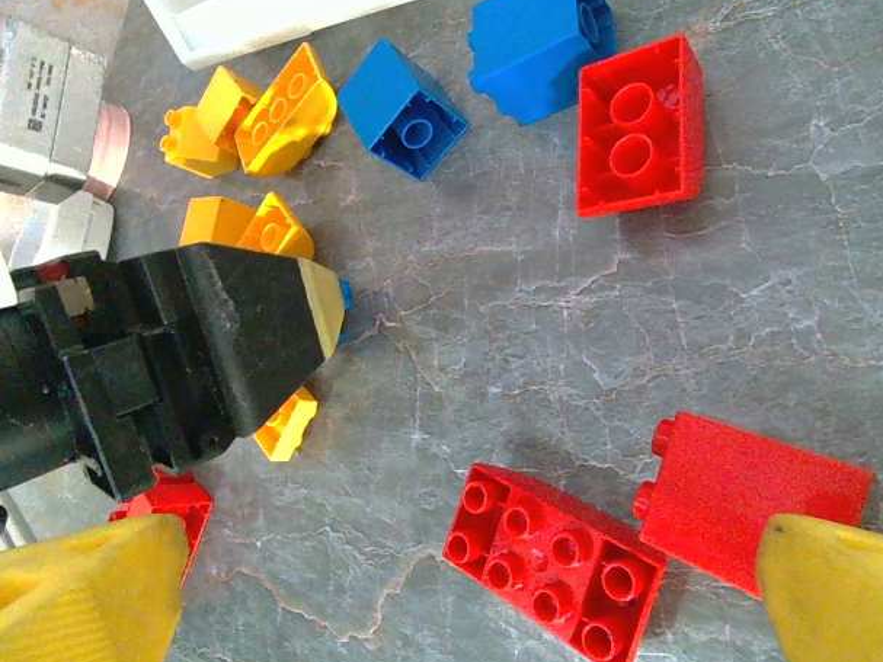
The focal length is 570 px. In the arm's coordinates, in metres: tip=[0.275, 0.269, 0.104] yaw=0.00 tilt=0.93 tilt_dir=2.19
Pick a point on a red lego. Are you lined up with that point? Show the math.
Red lego: at (563, 562)
Going straight down, the gripper lands at: (621, 521)
Gap right in the image ≈ -0.019 m
Gap up in the image ≈ -0.011 m
Image right, in the arm's axes = (cos(yaw), sin(yaw)) = (cos(0.00), sin(0.00)) = (1.000, 0.000)
Image up, in the arm's axes = (-sin(yaw), cos(yaw)) = (0.000, 1.000)
Move = gap right × image right + gap up × image up = -0.019 × (1.000, 0.000) + (-0.011) × (0.000, 1.000) = (-0.019, -0.011) m
New position = tip + move = (0.275, 0.269) + (-0.019, -0.011) = (0.256, 0.258) m
Distance to move = √((-0.019)² + (-0.011)²) = 0.022 m
Lined up (within 0.02 m)? 0.022 ≥ 0.02, so no
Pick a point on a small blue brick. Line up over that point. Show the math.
Small blue brick: at (396, 106)
Going straight down, the gripper lands at: (621, 521)
Gap right in the image ≈ -0.073 m
Gap up in the image ≈ 0.144 m
Image right, in the arm's axes = (cos(yaw), sin(yaw)) = (cos(0.00), sin(0.00)) = (1.000, 0.000)
Image up, in the arm's axes = (-sin(yaw), cos(yaw)) = (0.000, 1.000)
Move = gap right × image right + gap up × image up = -0.073 × (1.000, 0.000) + 0.144 × (0.000, 1.000) = (-0.073, 0.144) m
New position = tip + move = (0.275, 0.269) + (-0.073, 0.144) = (0.202, 0.413) m
Distance to move = √((-0.073)² + 0.144²) = 0.161 m
Already lined up (within 0.02 m)? 0.161 ≥ 0.02, so no
